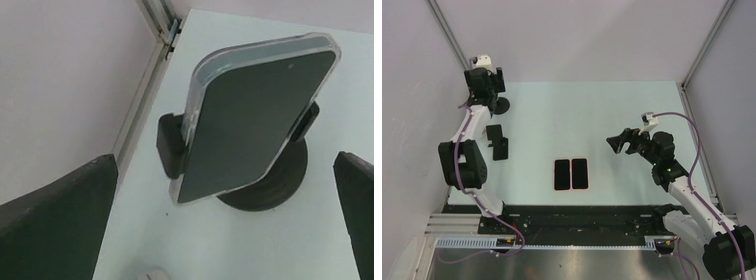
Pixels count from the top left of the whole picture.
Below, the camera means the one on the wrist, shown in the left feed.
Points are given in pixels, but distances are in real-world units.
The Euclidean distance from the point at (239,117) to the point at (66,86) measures 252 mm.
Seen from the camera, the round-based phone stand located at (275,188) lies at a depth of 368 mm.
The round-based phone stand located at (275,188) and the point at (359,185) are 254 mm apart.
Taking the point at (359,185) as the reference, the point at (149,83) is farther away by 379 mm.
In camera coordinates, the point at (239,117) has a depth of 186 mm.
